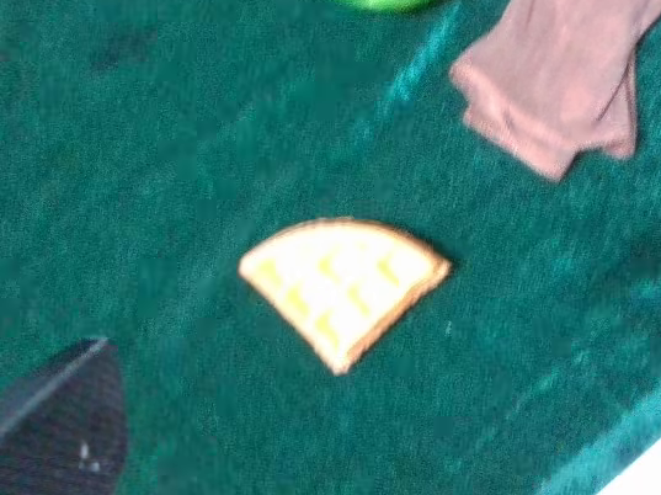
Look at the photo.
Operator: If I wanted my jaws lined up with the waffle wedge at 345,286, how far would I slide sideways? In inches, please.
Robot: For the waffle wedge at 345,286: 1.3 in to the left.
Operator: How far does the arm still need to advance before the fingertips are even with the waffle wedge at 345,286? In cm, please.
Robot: The waffle wedge at 345,286 is 26.1 cm ahead.
